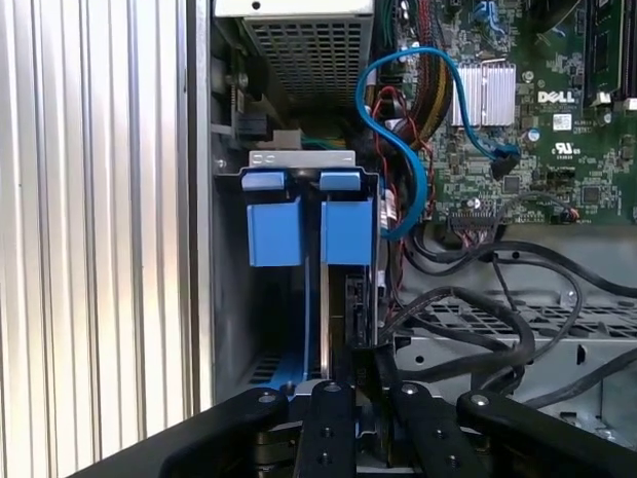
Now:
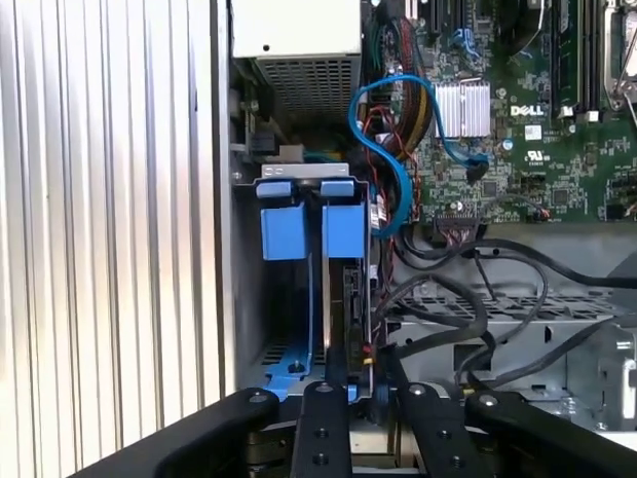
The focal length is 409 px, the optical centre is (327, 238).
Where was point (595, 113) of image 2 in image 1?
[636, 100]
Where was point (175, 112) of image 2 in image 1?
[161, 93]
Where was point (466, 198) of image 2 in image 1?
[485, 195]
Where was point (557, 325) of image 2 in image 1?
[592, 344]
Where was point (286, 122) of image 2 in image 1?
[282, 104]
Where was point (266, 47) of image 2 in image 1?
[256, 5]
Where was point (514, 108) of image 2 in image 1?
[541, 94]
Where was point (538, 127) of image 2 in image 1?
[568, 116]
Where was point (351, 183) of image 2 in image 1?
[357, 175]
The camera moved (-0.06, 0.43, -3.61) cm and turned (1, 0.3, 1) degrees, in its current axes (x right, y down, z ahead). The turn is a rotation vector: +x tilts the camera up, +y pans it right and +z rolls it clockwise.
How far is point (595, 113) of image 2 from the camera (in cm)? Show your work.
Same point in image 1: (636, 100)
Lens distortion: small
Corrected for the turn = (636, 100) rotated by (-1, -0.3, -1) degrees = (629, 103)
Shift in x = 629 - 595 = 34 px
Pixels from centre = 629 - 327 = 302 px
Depth = (focal length * move right - pixels from centre * move ahead) / shift = (409 * (-0.06) - 302 * (-3.61)) / 34 = (-24.54 - (-1090.22)) / 34 = 1065.68 / 34 = 31.3 cm
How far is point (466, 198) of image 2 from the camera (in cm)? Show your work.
Same point in image 1: (485, 195)
Lens distortion: small
Corrected for the turn = (485, 195) rotated by (-1, -0.3, -1) degrees = (482, 200)
Shift in x = 482 - 466 = 16 px
Pixels from centre = 482 - 327 = 155 px
Depth = (focal length * move right - pixels from centre * move ahead) / shift = (409 * (-0.06) - 155 * (-3.61)) / 16 = (-24.54 - (-559.55)) / 16 = 535.01 / 16 = 33.4 cm
